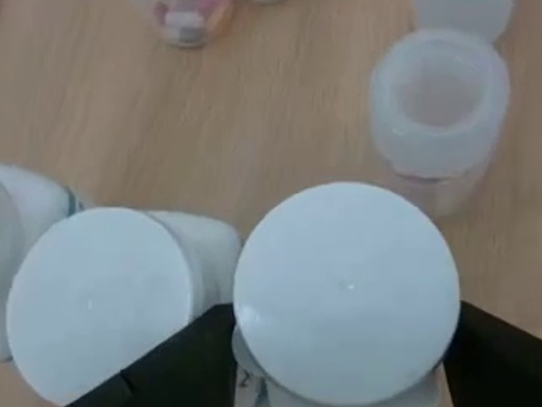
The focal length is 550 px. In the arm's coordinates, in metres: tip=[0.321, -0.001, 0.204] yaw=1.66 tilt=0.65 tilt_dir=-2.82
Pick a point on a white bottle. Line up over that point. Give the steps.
White bottle: at (346, 299)
Where the gripper would land: (338, 329)
Offset right in the image ≈ 0.003 m
Offset up in the image ≈ 0.004 m
Image right, in the arm's axes = (cos(yaw), sin(yaw)) = (cos(1.66), sin(1.66)) = (-0.089, 0.996)
Image up, in the arm's axes = (-sin(yaw), cos(yaw)) = (-0.996, -0.089)
Move = offset right × image right + offset up × image up = 0.003 × (-0.089, 0.996) + 0.004 × (-0.996, -0.089) = (-0.004, 0.003) m
Target = tip + move = (0.321, -0.001) + (-0.004, 0.003) = (0.317, 0.002) m
Length of the move = √((-0.004)² + 0.003²) = 0.005 m
Lined up before moving (within 0.02 m)? 0.005 < 0.02, so yes
